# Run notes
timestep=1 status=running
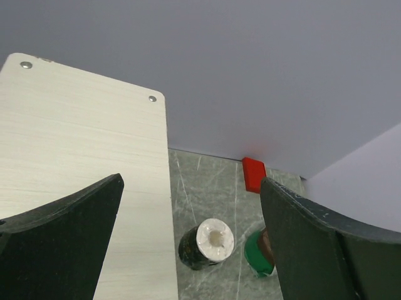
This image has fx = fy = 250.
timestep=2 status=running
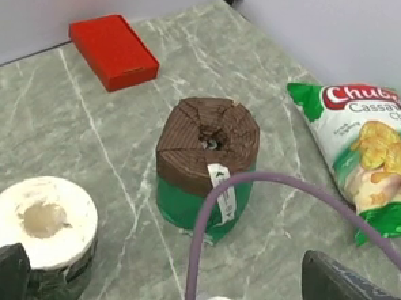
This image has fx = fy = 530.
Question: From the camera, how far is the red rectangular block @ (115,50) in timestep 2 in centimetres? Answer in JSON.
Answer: {"value_cm": 78.0}

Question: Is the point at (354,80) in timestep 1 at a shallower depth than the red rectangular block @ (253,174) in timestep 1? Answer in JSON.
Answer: {"value": true}

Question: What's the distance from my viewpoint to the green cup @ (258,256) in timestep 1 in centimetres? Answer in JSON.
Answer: {"value_cm": 64.6}

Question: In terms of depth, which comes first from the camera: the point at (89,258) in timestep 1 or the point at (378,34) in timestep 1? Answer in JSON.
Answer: {"value": "point at (89,258) in timestep 1"}

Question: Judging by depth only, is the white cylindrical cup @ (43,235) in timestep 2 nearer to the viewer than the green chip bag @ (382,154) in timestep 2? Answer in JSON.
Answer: {"value": true}

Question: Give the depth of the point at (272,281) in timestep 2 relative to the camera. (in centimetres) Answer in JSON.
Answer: {"value_cm": 60.9}

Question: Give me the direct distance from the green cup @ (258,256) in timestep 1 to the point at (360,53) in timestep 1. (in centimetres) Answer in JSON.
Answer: {"value_cm": 56.3}

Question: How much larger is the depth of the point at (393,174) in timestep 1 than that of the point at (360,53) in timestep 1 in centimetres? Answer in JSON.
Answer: {"value_cm": 20.1}

